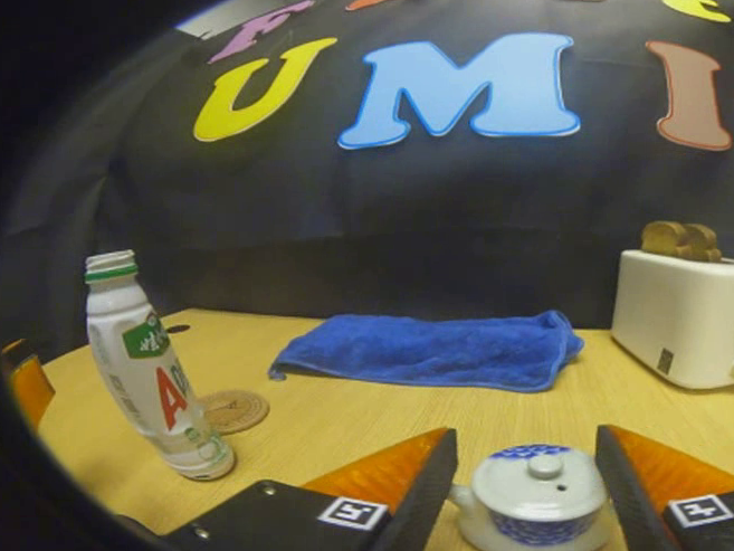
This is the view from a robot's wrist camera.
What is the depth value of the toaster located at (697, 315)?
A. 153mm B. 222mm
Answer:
B
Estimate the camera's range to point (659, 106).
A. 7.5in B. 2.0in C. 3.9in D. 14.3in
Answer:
D
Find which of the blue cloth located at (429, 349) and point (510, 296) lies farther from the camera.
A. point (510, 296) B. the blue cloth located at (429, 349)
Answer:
A
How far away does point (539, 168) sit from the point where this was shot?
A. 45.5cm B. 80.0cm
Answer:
A
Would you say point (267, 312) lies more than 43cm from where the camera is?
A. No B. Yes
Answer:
B
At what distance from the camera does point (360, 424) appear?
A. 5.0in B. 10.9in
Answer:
B
